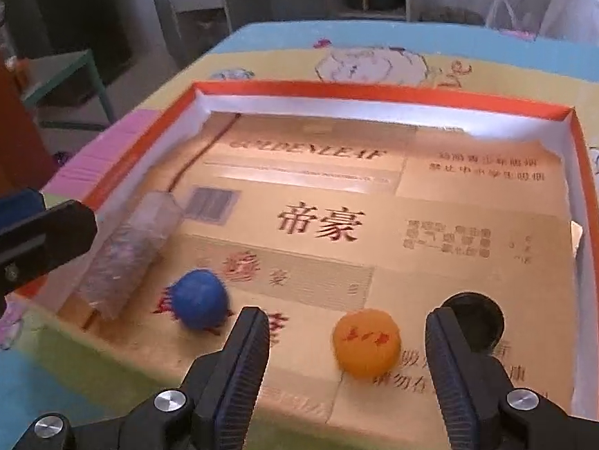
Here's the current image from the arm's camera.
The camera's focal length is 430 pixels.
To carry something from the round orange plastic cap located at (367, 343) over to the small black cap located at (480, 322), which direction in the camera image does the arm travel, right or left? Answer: right
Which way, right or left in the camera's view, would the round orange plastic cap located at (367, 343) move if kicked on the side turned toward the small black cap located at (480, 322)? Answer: left
